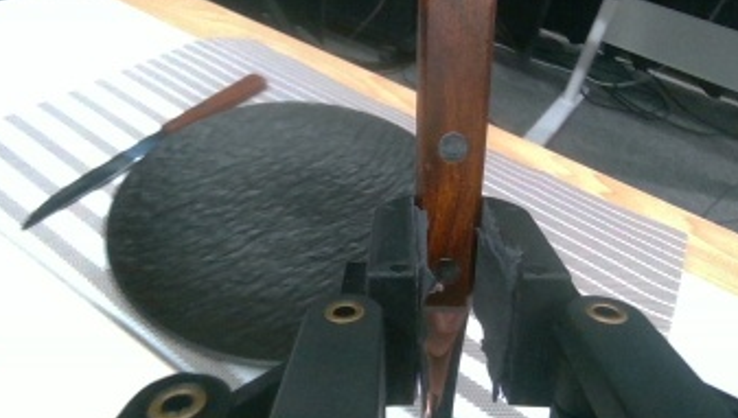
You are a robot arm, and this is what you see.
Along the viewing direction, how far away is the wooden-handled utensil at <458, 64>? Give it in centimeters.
7.9

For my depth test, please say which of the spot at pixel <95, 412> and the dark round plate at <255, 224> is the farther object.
dark round plate at <255, 224>

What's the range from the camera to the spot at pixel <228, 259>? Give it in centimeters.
27.2

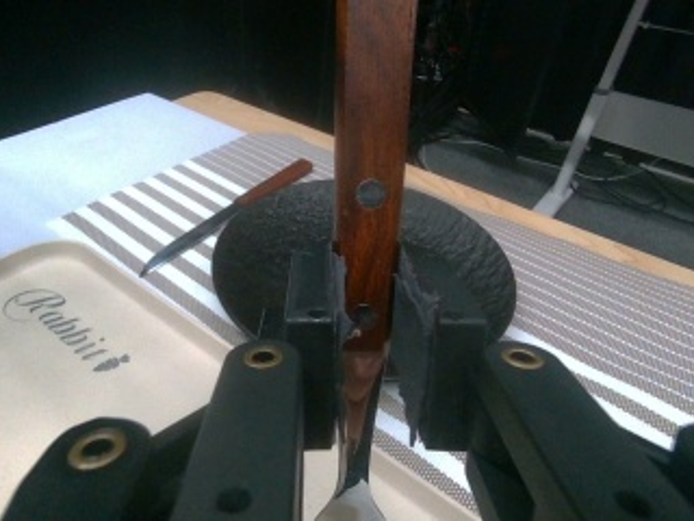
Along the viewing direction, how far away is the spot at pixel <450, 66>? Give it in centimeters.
190.5

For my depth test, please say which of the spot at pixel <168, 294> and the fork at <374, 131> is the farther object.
spot at pixel <168, 294>

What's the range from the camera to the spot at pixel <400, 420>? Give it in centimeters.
26.1

